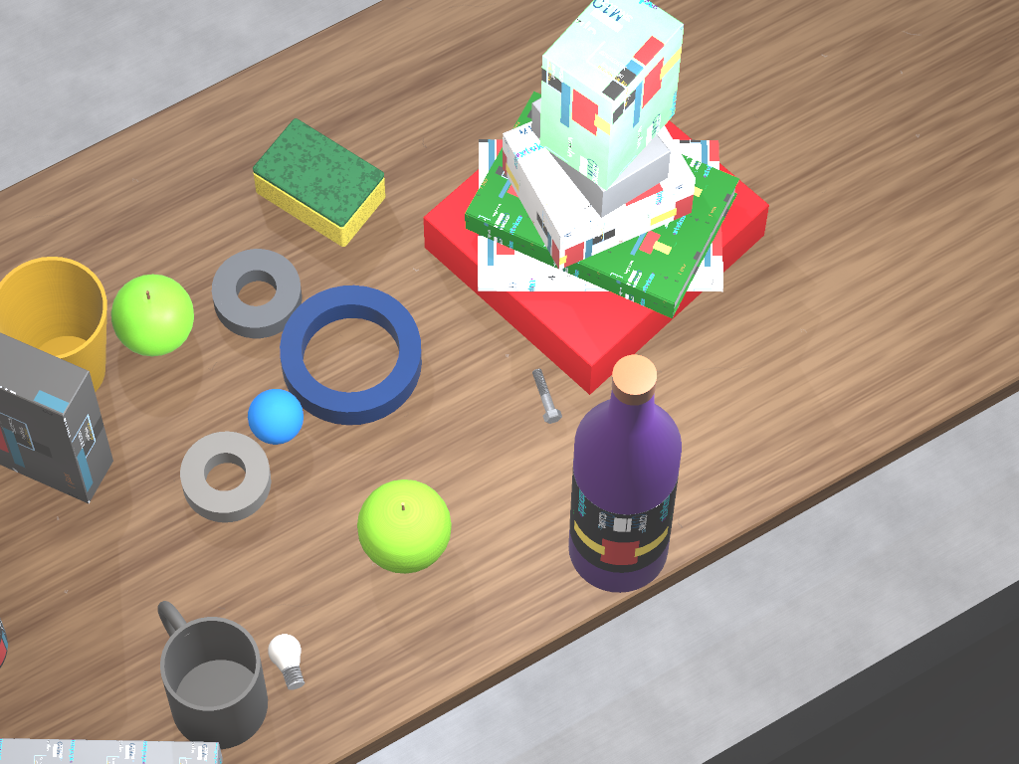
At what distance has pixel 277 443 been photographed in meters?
2.382

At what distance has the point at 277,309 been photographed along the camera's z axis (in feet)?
7.977

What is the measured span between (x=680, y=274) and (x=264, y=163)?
34.9 centimetres

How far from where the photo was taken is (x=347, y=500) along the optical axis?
238.2 centimetres

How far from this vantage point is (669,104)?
7.521ft

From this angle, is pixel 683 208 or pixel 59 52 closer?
pixel 683 208

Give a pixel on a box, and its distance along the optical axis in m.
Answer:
(609,86), 2.181 m

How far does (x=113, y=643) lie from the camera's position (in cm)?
233.1

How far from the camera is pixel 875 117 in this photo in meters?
2.531

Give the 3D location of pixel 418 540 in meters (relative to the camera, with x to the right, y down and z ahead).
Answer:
(-0.067, 0.118, 2.307)

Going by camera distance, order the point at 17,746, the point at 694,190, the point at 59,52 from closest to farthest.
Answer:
the point at 17,746 < the point at 694,190 < the point at 59,52

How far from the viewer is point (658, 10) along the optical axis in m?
2.208

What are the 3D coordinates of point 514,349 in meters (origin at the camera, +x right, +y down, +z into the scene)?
(0.004, -0.025, 2.439)

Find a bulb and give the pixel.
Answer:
(287, 659)

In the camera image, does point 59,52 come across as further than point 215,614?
Yes

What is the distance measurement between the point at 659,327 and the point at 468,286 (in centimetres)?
15.5

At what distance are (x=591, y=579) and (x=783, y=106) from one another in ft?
1.472

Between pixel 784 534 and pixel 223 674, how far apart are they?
966 millimetres

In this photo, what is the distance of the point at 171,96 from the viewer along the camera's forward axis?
3363 mm
